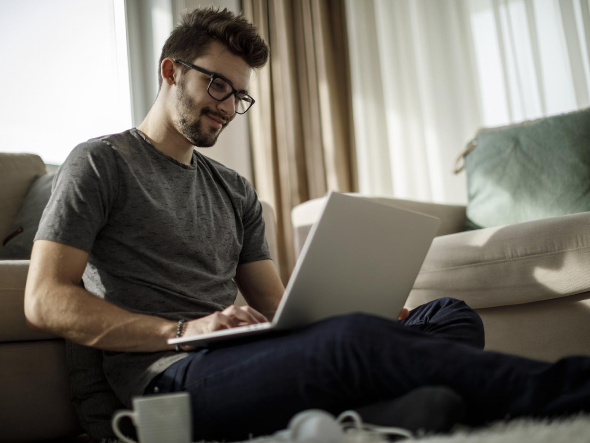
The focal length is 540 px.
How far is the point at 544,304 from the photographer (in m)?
1.53

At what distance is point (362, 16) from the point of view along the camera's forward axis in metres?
3.08

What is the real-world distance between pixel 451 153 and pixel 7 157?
2.09 metres

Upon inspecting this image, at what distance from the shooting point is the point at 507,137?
2.21 metres

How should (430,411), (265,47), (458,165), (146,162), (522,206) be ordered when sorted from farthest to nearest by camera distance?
(458,165), (522,206), (265,47), (146,162), (430,411)

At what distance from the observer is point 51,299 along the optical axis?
941 mm

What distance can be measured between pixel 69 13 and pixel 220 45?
1.53 meters

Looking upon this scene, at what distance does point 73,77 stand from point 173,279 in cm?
177

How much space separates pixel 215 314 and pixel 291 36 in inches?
94.5

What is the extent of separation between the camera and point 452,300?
1.21 meters

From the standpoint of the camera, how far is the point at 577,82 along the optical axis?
253cm

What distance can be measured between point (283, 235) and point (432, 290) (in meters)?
1.32

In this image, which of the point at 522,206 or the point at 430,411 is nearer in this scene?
the point at 430,411

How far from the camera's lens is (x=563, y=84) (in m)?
2.58

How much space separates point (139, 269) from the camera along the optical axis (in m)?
1.09

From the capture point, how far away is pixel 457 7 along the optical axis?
2.85 metres

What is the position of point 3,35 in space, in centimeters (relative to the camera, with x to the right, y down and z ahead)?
(-119, -76, 222)

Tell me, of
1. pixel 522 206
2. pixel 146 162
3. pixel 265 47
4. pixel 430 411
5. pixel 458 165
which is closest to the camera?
pixel 430 411

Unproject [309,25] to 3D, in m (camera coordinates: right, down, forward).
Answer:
(0.08, -1.09, 3.00)

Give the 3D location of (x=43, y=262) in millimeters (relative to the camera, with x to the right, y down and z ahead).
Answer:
(-447, 72, 965)

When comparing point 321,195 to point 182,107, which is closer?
point 182,107

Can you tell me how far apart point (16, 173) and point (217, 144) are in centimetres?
120

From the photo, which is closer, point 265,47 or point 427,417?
point 427,417
